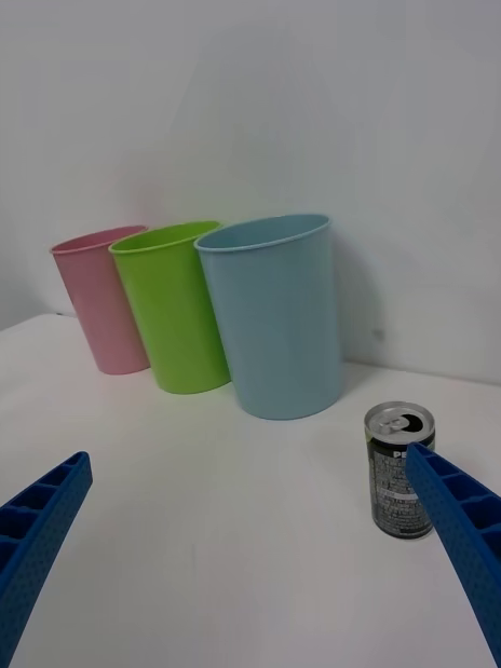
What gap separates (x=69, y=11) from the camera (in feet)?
2.15

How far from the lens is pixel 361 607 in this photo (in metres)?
0.30

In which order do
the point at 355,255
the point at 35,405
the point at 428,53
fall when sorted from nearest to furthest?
1. the point at 428,53
2. the point at 355,255
3. the point at 35,405

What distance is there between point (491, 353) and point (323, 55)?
40.2 centimetres

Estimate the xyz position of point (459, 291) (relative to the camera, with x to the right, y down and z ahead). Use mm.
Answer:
(249, -50, 507)

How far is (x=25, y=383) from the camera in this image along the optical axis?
78.0 cm

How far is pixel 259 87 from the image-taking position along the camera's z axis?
541 mm

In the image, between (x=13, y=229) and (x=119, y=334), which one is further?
(x=13, y=229)

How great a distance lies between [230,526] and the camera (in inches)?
15.54

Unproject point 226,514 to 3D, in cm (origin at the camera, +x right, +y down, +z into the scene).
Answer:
(-2.4, 17.6, 41.0)

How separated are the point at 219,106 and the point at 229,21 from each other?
96mm

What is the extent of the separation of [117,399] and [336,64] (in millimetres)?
540

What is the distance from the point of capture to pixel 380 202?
516 millimetres

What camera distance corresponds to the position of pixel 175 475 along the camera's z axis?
474mm

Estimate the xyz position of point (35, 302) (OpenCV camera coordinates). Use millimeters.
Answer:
(-588, -85, 1147)

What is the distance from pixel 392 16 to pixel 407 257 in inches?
9.91

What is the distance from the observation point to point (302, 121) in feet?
1.73

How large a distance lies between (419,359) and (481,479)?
0.21 m

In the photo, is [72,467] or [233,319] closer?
[72,467]

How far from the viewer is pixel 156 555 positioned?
378mm

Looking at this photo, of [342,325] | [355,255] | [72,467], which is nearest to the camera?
[72,467]

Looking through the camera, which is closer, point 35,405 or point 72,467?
point 72,467

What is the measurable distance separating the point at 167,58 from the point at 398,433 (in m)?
0.59
